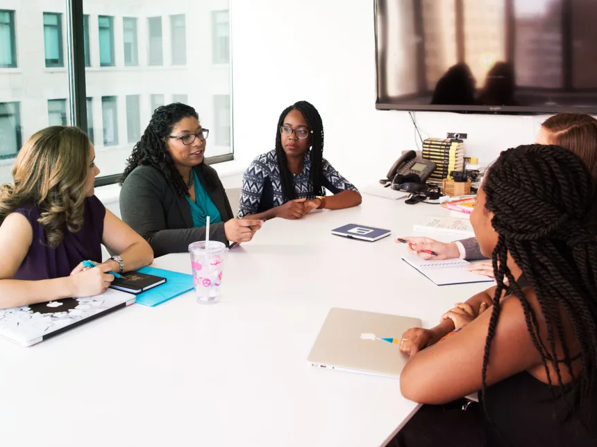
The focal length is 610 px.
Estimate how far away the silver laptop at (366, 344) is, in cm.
132.4
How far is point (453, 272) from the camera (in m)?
1.854
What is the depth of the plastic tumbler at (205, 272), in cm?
155.5
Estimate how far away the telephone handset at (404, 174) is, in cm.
341.9
